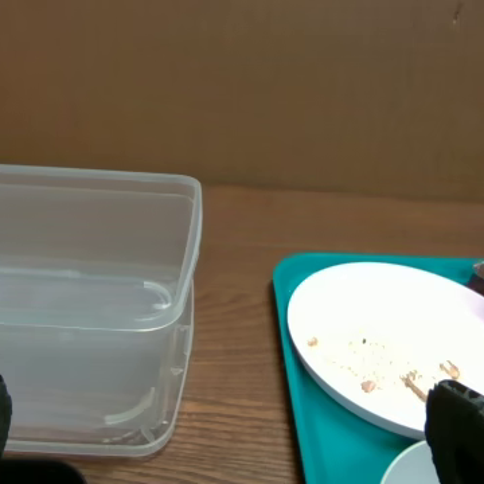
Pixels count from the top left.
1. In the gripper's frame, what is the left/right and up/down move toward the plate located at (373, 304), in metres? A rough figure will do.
0.13 right; 0.14 down
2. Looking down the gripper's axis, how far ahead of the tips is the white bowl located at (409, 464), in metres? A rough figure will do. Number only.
0.09
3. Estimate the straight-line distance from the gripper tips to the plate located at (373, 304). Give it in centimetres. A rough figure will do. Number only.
32
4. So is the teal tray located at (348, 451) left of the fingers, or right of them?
right
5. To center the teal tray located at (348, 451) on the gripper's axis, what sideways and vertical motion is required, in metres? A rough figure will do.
0.08 right; 0.16 down
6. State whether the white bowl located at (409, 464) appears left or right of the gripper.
right
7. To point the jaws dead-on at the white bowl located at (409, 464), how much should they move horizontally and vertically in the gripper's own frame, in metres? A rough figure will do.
0.10 right; 0.14 down
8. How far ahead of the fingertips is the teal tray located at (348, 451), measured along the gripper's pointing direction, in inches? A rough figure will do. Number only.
4
